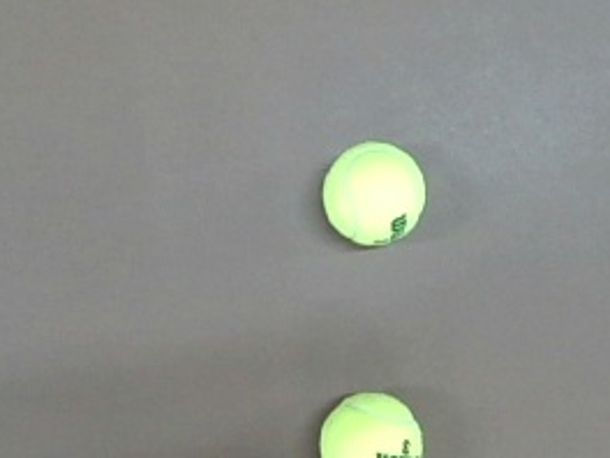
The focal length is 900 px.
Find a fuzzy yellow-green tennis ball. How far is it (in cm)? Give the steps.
Position in the image: (375, 181)
Opposite edges: (374, 142), (374, 244)
Apparent span = 244 - 142 = 102 px
Real span ~ 6.6 cm
Depth = focal length * real span / apparent span = 900 * 6.6 / 102 = 58.2 cm
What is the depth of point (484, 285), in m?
0.627
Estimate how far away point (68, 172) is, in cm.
62.6
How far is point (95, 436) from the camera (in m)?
0.638
